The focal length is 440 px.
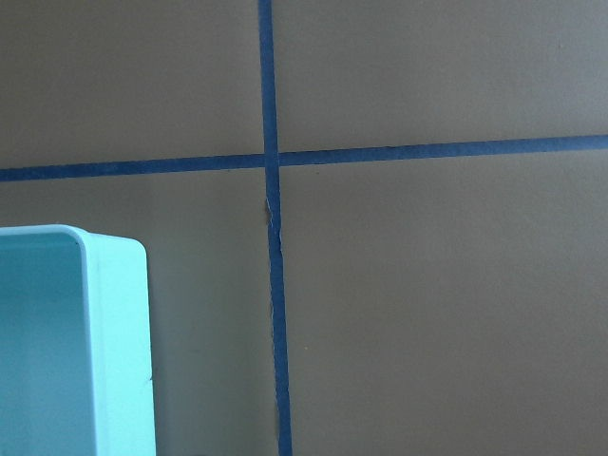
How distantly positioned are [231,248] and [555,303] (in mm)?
243

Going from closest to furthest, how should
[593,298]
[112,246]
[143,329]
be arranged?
1. [112,246]
2. [143,329]
3. [593,298]

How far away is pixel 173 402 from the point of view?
32.7cm

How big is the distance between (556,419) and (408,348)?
12.1 centimetres

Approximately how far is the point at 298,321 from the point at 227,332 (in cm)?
5.4

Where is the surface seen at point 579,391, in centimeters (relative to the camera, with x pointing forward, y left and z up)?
(32.2, -20.2, -12.2)

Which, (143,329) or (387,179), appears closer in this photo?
(143,329)

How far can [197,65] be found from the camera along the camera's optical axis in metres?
0.329

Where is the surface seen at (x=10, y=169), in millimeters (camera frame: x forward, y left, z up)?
(331, 222, 43)

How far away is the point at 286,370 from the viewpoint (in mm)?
326

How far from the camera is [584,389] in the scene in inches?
12.68

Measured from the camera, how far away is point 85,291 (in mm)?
221

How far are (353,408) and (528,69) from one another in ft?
0.928

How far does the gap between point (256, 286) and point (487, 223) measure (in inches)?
7.00

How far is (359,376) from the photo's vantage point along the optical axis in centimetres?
32.5

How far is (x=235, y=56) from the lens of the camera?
32.9cm

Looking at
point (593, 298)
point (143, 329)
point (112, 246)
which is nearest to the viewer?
point (112, 246)

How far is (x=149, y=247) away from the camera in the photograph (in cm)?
32.8

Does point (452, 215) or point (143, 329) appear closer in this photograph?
point (143, 329)

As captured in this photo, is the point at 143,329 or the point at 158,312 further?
the point at 158,312

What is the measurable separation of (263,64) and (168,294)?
18.6 centimetres

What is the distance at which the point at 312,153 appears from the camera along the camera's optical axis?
32.7 centimetres

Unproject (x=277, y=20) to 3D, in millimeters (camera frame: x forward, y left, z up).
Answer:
(329, 20, 154)
